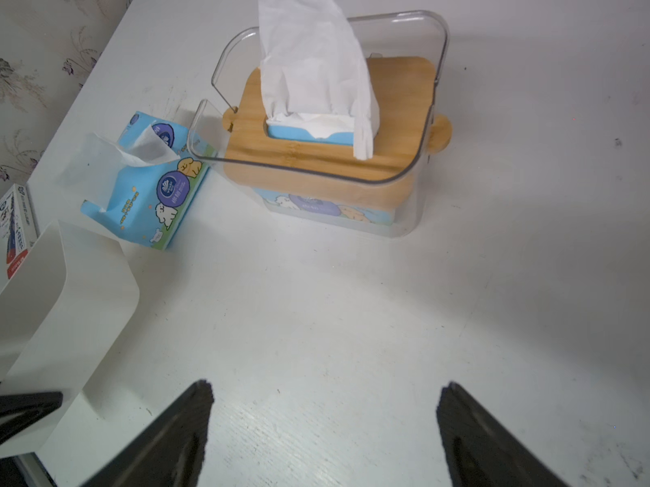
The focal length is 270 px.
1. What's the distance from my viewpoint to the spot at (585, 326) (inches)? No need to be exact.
Roughly 8 in.
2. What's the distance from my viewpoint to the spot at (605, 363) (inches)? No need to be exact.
Roughly 7 in.
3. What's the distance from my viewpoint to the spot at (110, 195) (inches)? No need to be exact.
Roughly 12 in.
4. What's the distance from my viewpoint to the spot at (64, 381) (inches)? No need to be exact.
Roughly 9 in.
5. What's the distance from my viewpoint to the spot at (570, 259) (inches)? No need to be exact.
Roughly 8 in.
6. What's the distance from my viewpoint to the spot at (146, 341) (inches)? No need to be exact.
Roughly 12 in.
